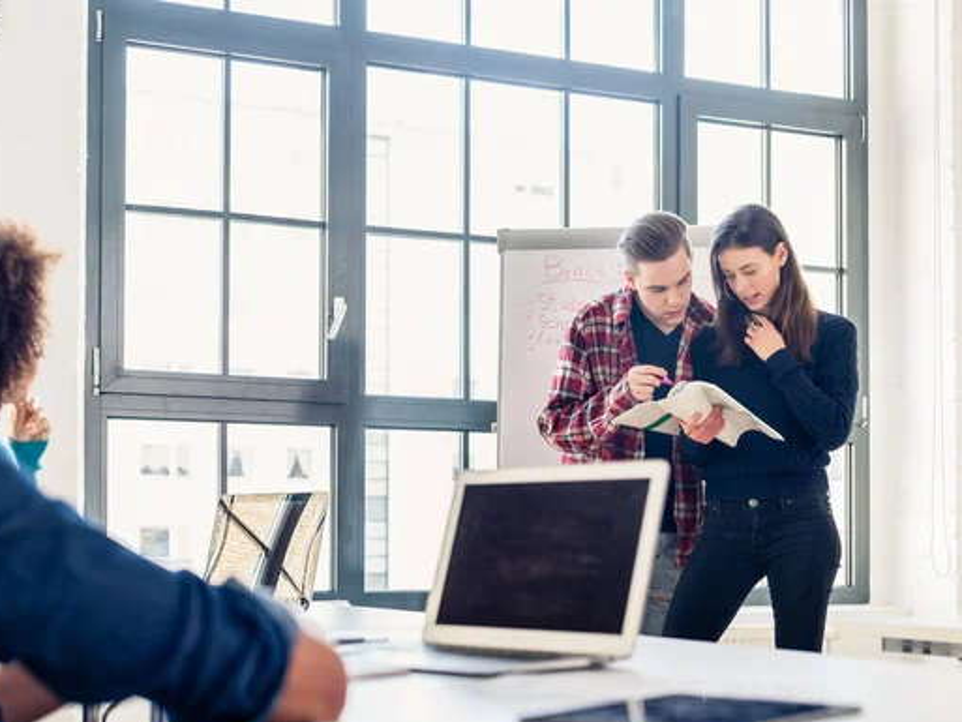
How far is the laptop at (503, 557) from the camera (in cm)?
152.1
